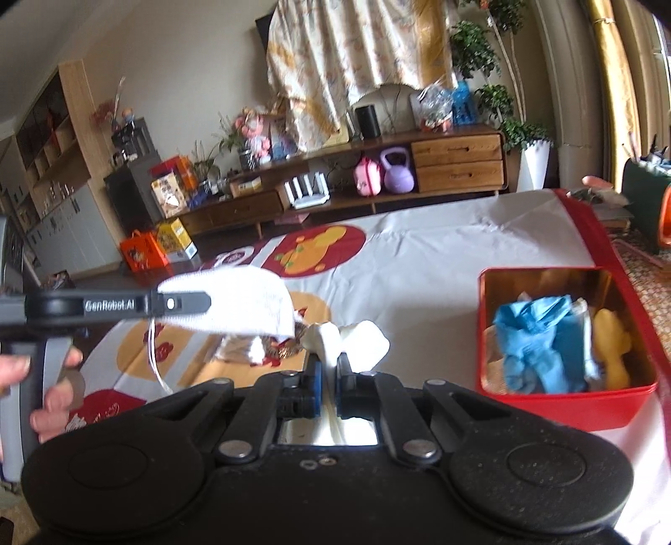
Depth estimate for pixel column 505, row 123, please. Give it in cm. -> 133.9
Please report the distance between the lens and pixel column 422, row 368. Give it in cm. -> 32.9
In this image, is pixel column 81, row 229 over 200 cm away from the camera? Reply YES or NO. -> YES
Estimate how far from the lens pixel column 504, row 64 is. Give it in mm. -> 1195
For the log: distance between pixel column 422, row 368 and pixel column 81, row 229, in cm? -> 369.8
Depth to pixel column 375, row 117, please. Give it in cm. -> 172.0
